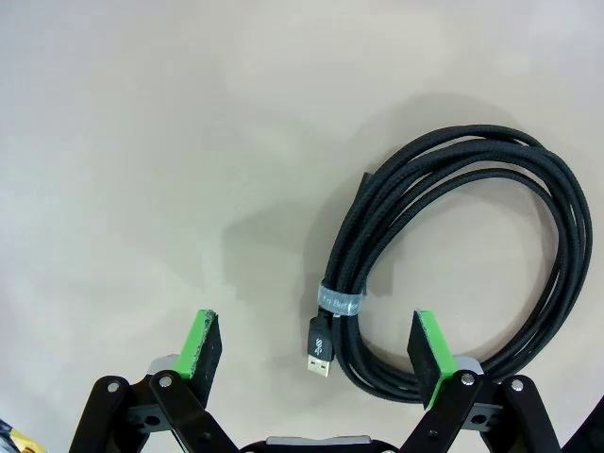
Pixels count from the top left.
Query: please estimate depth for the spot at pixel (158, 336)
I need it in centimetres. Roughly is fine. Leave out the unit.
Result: 18
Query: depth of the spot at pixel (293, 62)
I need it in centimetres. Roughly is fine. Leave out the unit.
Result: 14
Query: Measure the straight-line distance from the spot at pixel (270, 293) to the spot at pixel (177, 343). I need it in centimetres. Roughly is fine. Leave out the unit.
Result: 7
